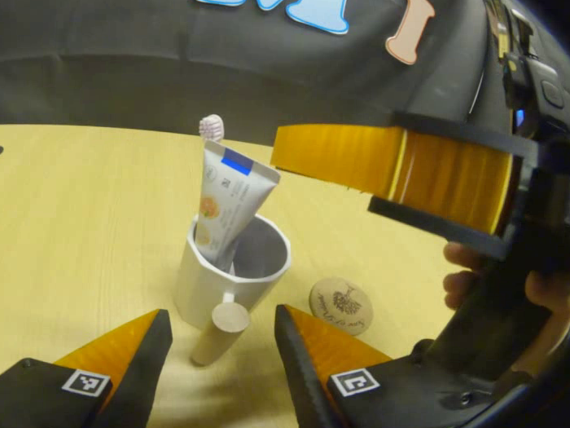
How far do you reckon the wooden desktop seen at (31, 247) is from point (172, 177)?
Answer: 28.0 cm.
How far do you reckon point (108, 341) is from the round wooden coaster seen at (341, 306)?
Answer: 29.4 cm.
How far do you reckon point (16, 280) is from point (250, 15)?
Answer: 70.3 cm.
